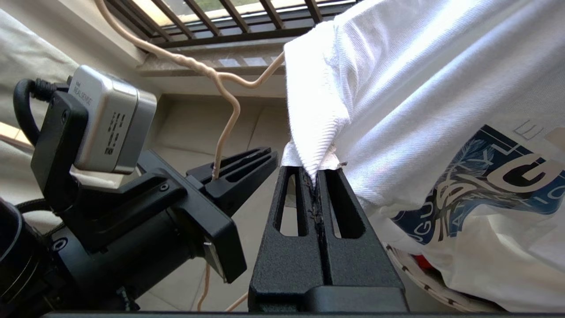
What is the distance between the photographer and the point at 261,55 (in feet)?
3.09

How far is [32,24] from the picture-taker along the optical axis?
1.09 metres

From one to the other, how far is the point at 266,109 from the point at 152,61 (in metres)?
0.56

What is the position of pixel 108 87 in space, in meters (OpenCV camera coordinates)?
(-0.072, -0.030, 0.116)

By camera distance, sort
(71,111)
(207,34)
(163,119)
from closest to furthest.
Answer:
(71,111) < (207,34) < (163,119)

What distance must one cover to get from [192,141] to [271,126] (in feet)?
1.43

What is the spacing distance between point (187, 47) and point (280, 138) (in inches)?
20.96

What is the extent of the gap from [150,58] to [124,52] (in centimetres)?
10.7

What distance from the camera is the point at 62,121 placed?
11.8cm

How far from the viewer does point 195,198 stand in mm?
165

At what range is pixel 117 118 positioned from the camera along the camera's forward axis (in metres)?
0.12

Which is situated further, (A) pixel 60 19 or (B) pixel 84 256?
(A) pixel 60 19

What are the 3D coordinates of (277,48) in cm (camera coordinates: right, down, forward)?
(-2.2, -35.6, 91.7)

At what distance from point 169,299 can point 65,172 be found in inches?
46.20

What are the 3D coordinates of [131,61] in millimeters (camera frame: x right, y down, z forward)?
(-706, -454, 1308)

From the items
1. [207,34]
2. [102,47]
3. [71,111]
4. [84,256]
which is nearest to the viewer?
[71,111]

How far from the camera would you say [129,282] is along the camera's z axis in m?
0.15

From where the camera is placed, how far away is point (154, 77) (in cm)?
137.4

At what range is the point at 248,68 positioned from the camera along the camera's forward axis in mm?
961

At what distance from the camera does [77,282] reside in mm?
133

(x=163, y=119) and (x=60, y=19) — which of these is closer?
(x=60, y=19)

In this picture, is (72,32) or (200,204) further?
(72,32)

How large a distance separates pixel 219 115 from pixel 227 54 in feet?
1.21
